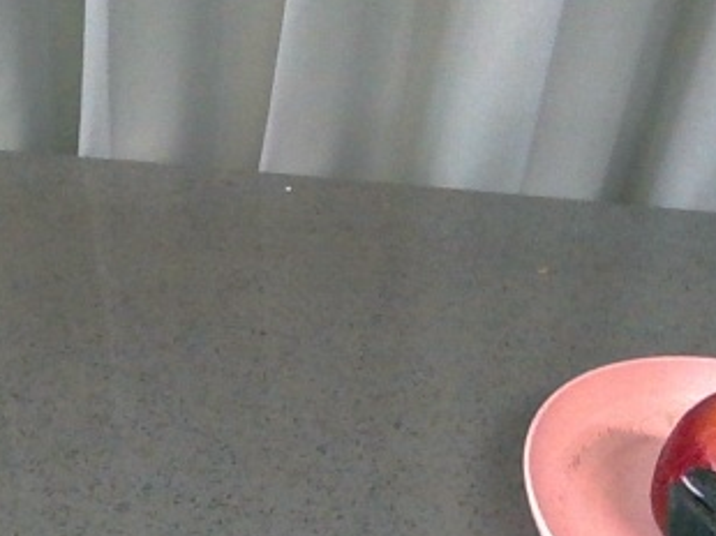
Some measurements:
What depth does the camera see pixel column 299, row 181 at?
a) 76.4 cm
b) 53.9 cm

a

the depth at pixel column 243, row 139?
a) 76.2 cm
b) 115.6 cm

a

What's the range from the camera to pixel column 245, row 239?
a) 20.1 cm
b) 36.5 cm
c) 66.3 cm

c

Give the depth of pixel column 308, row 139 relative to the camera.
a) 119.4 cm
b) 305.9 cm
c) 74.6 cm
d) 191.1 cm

c

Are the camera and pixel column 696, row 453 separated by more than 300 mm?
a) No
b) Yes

b

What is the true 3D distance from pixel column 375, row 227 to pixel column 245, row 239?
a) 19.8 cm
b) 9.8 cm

b

